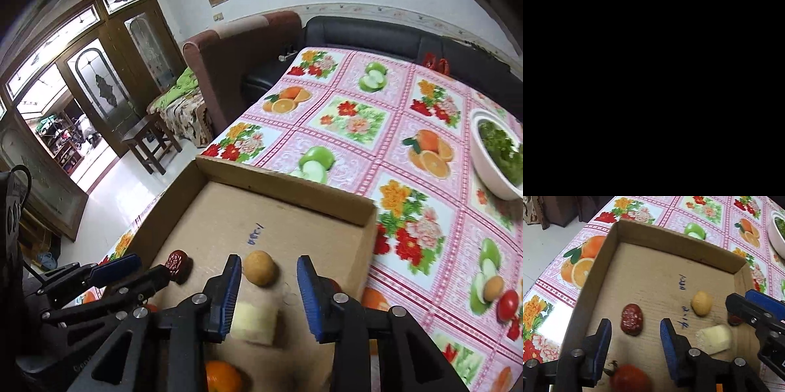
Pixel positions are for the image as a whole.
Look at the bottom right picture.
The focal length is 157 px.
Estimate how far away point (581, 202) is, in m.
1.143
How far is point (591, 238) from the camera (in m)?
0.222
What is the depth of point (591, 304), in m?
0.161
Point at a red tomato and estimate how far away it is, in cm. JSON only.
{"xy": [631, 381], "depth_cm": 11.1}
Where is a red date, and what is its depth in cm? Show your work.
Location: (632, 323)
Edge pixels: (630, 335), (634, 303)
Apparent size = sqrt((634 - 630)^2 + (335 - 303)^2) = 32 px
Physical size ≈ 3.3 cm
Distance from the camera = focal length * physical size / apparent size = 157 * 3.3 / 32 = 16.2 cm
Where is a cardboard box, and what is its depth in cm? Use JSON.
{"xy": [602, 258], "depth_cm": 17.6}
